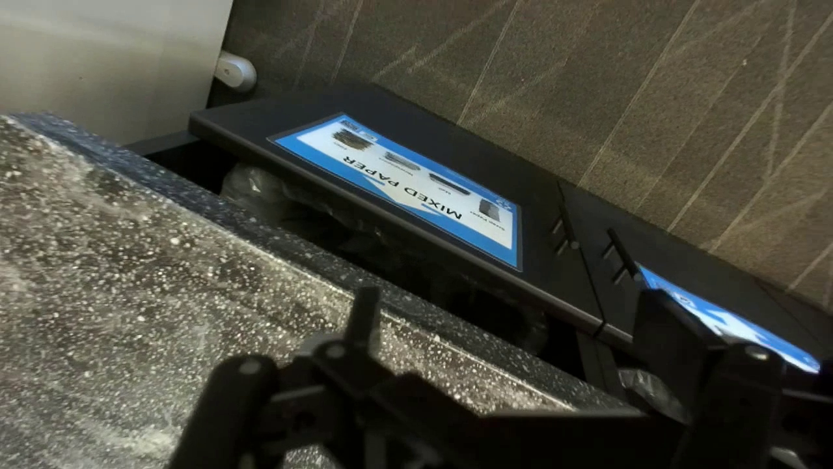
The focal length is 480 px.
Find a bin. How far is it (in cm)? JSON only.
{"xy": [403, 192], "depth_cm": 52.0}
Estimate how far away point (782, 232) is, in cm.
102.5
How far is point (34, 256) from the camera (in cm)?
32.9
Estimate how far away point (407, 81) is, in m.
1.058
